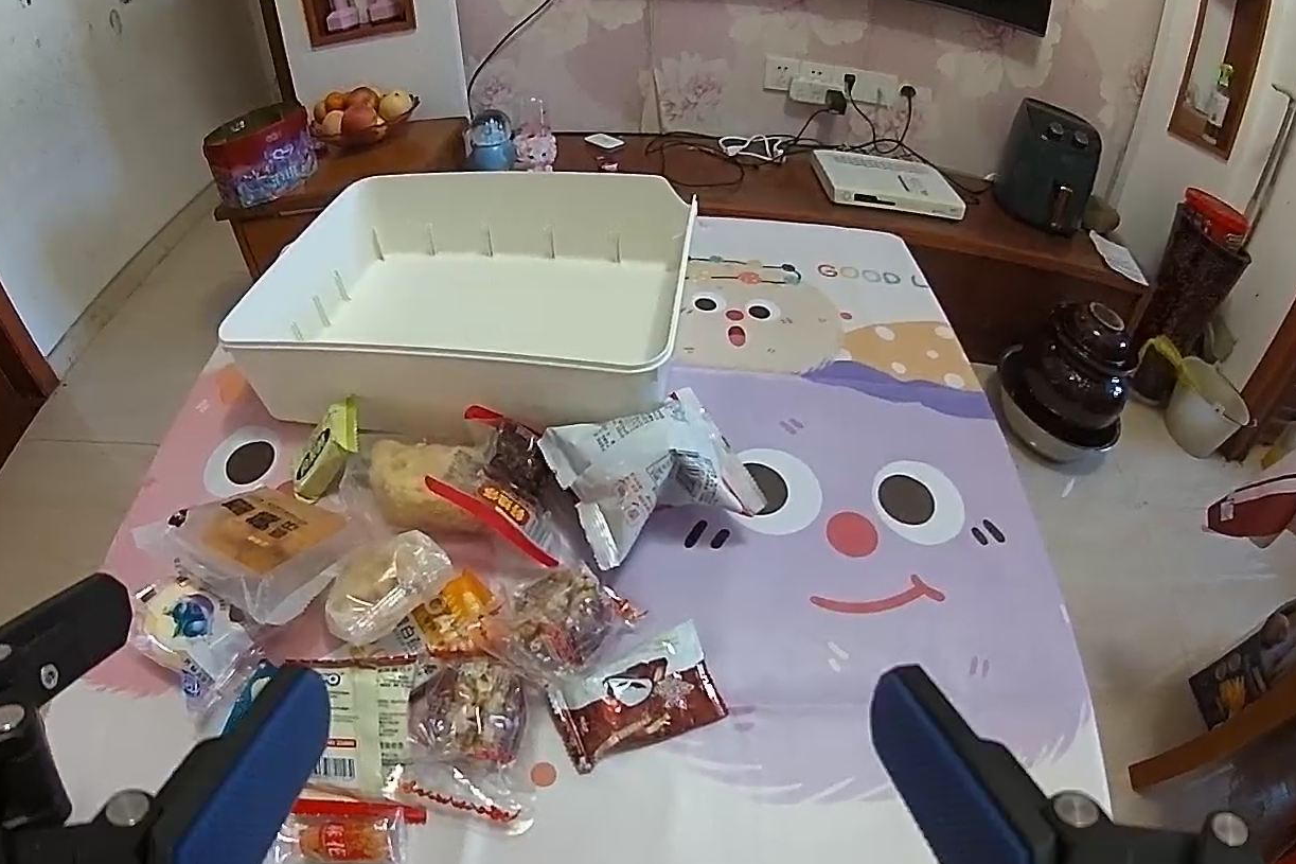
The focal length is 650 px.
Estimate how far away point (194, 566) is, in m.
0.310
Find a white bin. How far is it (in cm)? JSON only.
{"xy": [436, 294], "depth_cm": 54.4}
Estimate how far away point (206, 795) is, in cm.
6.8
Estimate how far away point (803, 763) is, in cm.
28.7
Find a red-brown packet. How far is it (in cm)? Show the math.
Position in the image: (636, 701)
Edge pixels: (558, 728), (707, 669)
Size in the image = sqrt((707 - 558)^2 + (728 - 669)^2) = 160 px
Actual size ≈ 8.0 cm
Depth = focal length * actual size / size in the image = 650 * 8.0 / 160 = 32.5 cm
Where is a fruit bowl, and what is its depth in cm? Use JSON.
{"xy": [347, 140], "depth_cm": 122.9}
